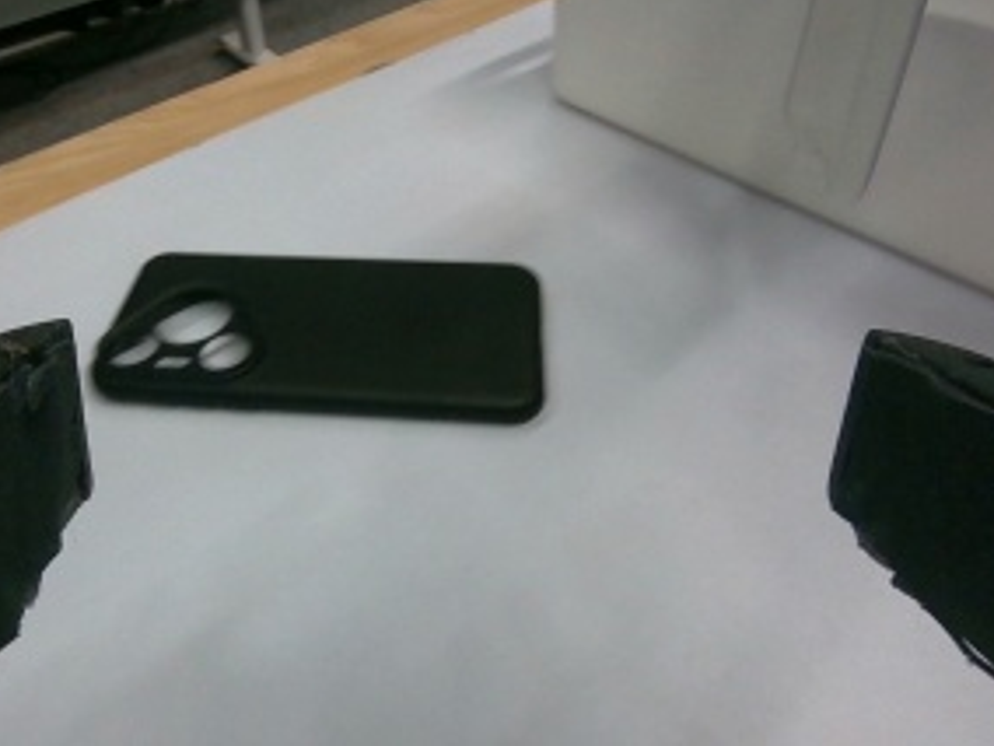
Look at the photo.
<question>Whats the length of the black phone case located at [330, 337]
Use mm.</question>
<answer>approximately 160 millimetres</answer>
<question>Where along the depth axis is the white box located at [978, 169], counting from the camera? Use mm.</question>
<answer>approximately 267 millimetres</answer>
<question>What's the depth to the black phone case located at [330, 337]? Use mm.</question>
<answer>approximately 280 millimetres</answer>
